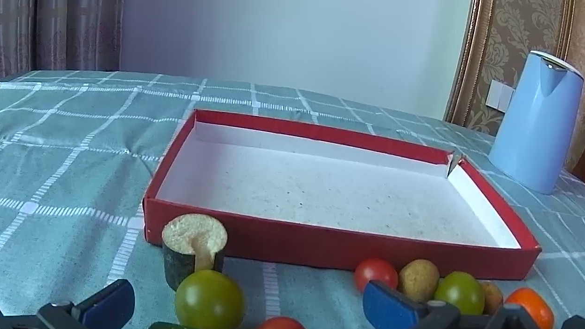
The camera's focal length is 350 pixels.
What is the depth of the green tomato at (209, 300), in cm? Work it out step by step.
Actual span ~ 3.3 cm
Endpoints: (175, 291), (244, 310)
Apparent span = sqrt((244 - 175)**2 + (310 - 291)**2) = 72 px
Distance = focal length * actual span / apparent span = 350 * 3.3 / 72 = 16.0 cm
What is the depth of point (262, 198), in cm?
28.1
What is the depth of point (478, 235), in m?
0.283
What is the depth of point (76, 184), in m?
0.259
